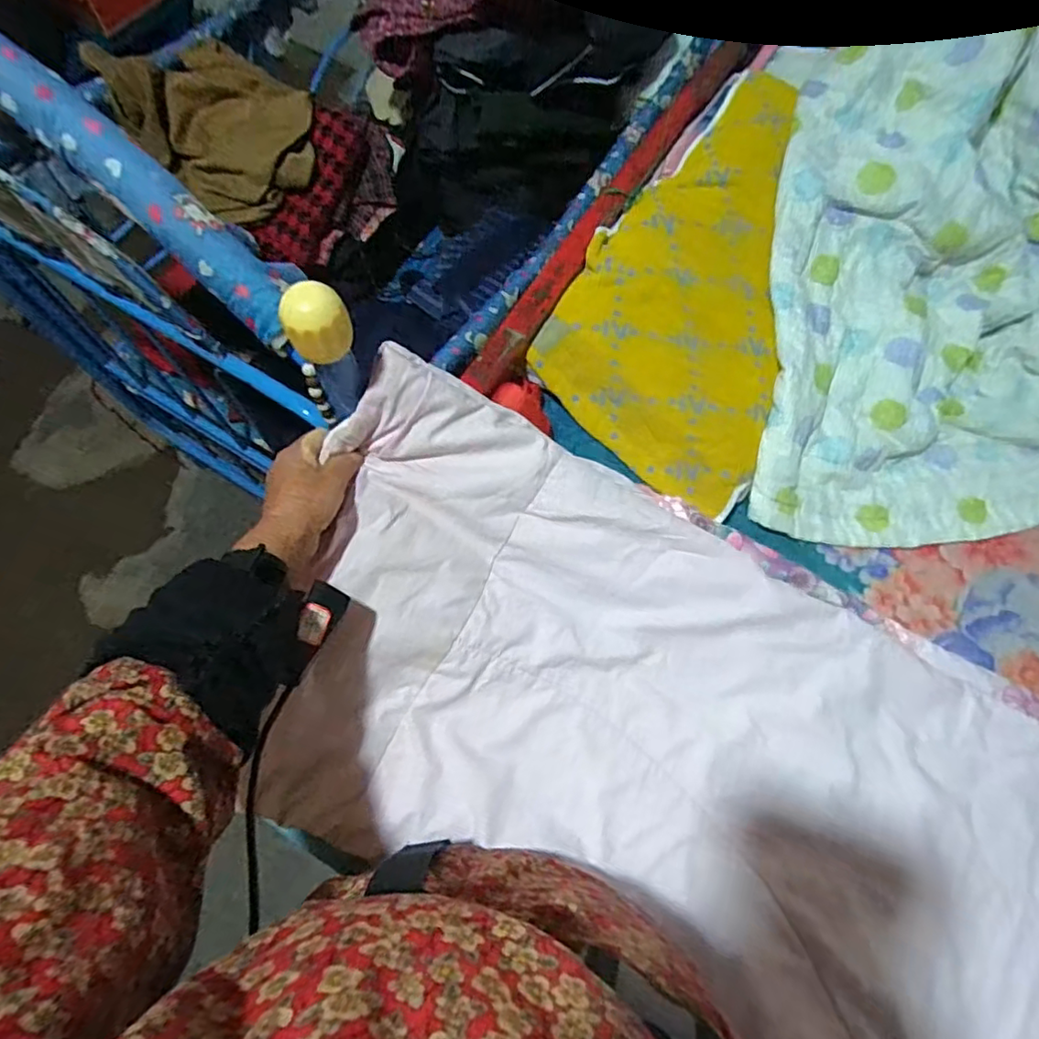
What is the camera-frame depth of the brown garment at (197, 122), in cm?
86.5
